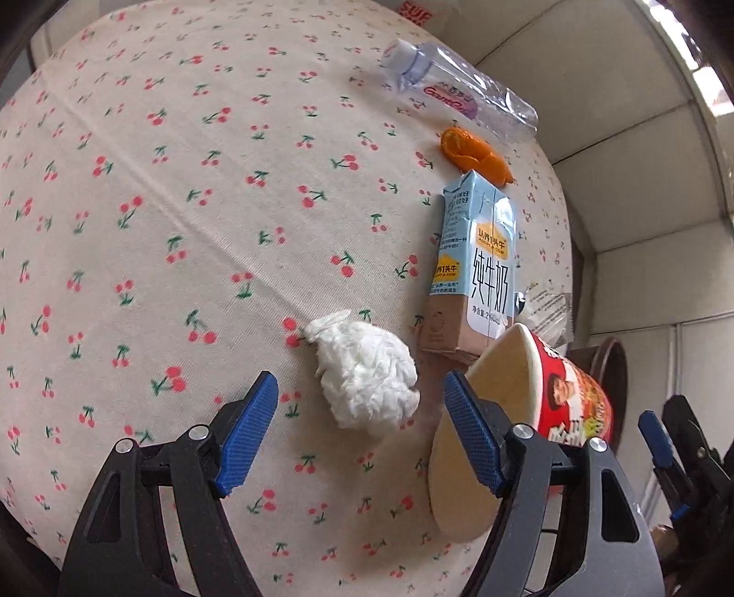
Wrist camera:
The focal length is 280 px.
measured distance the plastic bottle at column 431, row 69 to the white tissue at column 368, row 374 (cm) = 23.1
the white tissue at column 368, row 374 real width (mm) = 43
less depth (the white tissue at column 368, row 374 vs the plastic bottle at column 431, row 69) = white tissue
